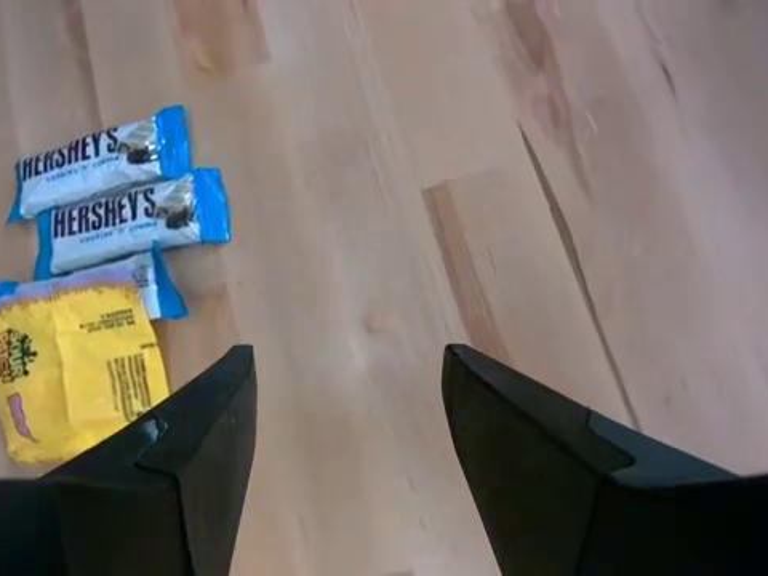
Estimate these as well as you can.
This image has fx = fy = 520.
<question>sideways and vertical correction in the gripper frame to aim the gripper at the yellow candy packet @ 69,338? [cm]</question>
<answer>The gripper should go 11.2 centimeters to the left and 4.1 centimeters down.</answer>
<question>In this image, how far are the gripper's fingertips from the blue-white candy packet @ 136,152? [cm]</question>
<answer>16.6 centimeters from the fingertips.</answer>
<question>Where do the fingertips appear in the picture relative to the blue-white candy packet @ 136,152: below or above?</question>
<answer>In the picture, the fingertips are below the blue-white candy packet @ 136,152.</answer>
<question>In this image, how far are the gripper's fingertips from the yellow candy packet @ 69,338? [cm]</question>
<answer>15.5 centimeters from the fingertips.</answer>
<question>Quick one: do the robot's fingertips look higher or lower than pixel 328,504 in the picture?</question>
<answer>The robot's fingertips are higher in the picture.</answer>
